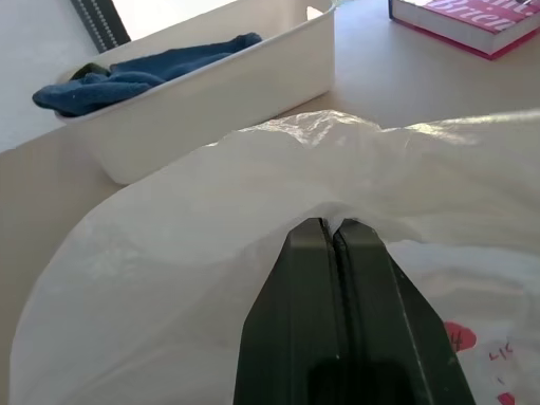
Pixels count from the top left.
- Which object, the point at (178,29) or the point at (5,89), has more distance to the camera?
- The point at (5,89).
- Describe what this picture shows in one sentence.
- A dark two-fingered gripper is over a crinkled, whitish plastic bag with some red markings, with a white bin holding a blue cloth and a pink book on the surface behind it.
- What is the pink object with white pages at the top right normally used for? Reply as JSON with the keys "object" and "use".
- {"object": "book", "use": "reading"}
- Is the white tray at (224,79) less than 0.9 m from the camera? (yes/no)
- Yes.
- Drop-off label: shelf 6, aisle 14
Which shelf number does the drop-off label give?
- Shelf 6
